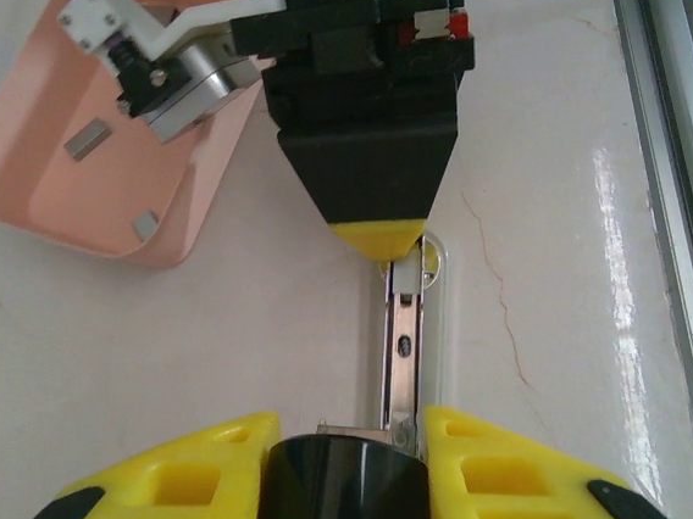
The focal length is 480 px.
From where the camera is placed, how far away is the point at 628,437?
0.653 ft

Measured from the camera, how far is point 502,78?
255 millimetres

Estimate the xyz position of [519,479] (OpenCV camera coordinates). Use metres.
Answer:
(0.025, 0.033, 0.071)

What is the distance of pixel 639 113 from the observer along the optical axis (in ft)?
0.779

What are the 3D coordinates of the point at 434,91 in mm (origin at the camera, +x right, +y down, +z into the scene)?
(27, -51, 146)

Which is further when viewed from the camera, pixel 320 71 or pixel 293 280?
pixel 293 280

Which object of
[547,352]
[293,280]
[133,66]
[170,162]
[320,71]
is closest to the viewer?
[320,71]

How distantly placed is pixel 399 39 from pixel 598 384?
0.166 m

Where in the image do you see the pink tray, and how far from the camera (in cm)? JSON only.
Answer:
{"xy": [20, 146], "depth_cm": 27.0}

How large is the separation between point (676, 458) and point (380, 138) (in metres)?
0.175

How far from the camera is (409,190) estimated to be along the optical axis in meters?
0.162

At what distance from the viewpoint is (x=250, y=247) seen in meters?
0.252

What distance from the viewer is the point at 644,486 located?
0.634 feet

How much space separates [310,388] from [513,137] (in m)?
0.161

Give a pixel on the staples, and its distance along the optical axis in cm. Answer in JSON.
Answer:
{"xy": [87, 141], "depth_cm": 28.1}

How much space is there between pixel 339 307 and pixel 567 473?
0.565 feet

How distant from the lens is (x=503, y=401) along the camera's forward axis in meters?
0.211

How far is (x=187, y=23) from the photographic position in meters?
0.150

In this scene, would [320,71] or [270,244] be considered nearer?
[320,71]
